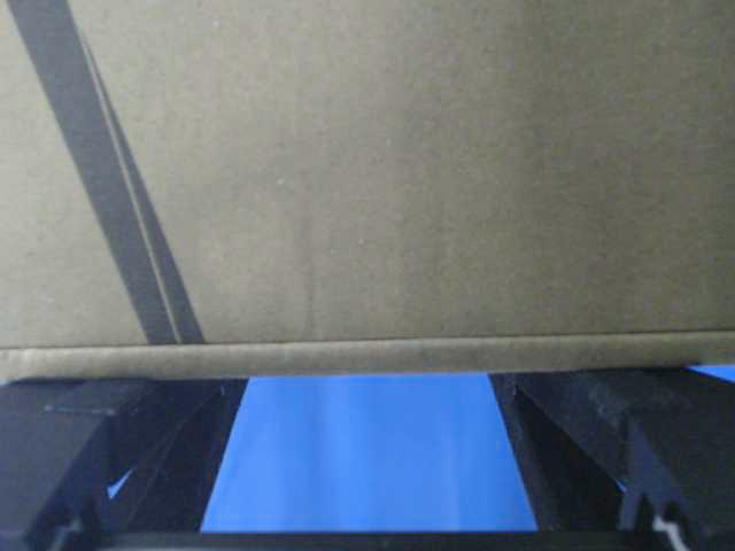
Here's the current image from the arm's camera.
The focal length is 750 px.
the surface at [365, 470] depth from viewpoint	47cm
